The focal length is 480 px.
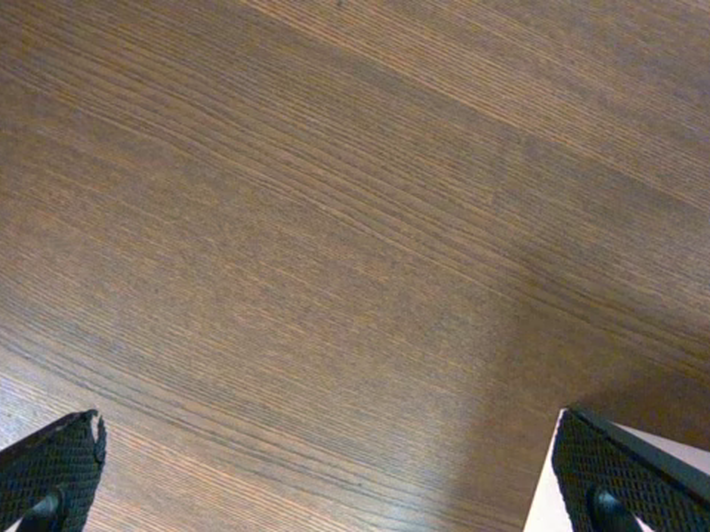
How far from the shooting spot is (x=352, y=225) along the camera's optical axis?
1.023 feet

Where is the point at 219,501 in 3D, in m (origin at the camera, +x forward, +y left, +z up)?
(0.302, 0.087, -0.151)

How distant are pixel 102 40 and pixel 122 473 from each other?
282 millimetres

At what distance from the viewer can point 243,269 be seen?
0.307 metres

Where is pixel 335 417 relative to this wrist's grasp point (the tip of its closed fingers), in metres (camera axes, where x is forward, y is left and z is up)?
(0.213, 0.008, -0.063)

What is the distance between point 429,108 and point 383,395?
18.9 centimetres

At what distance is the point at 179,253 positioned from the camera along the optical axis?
30.5cm

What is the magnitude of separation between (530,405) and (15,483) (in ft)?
0.991

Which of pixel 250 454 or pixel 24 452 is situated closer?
pixel 24 452

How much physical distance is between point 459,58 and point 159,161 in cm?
20.8

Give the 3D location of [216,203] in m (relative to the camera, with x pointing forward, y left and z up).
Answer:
(0.307, 0.090, 0.041)

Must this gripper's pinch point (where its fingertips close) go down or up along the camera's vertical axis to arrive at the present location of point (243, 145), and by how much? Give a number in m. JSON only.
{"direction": "up", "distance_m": 0.112}

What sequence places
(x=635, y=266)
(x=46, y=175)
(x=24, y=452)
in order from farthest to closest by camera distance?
(x=635, y=266)
(x=46, y=175)
(x=24, y=452)

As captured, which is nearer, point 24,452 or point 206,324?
point 24,452

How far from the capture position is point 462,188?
0.317 metres

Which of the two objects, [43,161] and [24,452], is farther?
[43,161]

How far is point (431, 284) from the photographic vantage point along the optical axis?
0.314m

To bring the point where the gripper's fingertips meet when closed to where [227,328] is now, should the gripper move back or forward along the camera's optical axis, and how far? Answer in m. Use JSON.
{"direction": "forward", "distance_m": 0.210}

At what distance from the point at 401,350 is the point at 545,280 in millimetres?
104

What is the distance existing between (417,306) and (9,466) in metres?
0.261

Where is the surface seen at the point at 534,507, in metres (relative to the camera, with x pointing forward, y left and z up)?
(0.306, -0.113, -0.153)

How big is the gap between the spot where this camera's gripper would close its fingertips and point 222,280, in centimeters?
22.7

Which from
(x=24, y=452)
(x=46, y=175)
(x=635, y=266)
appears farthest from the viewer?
(x=635, y=266)

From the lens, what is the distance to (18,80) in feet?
0.989

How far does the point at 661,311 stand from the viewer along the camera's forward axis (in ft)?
1.057

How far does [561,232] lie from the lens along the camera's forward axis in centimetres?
32.0

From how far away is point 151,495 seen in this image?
300 mm
